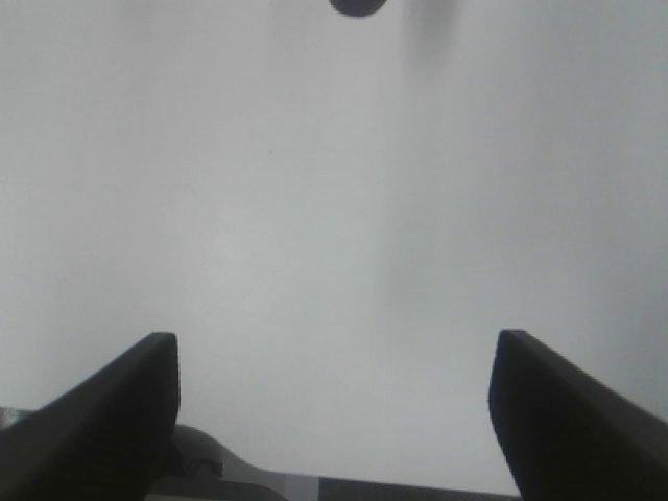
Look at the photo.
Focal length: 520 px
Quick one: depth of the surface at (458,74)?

About 319 millimetres.

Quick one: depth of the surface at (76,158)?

About 329 millimetres.

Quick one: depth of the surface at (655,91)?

About 312 millimetres.

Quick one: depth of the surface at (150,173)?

About 327 millimetres.

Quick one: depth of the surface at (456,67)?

About 319 millimetres.

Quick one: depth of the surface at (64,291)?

About 328 millimetres.

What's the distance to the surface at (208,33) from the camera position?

Maybe 328 millimetres.

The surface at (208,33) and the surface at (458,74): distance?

It's about 157 millimetres.

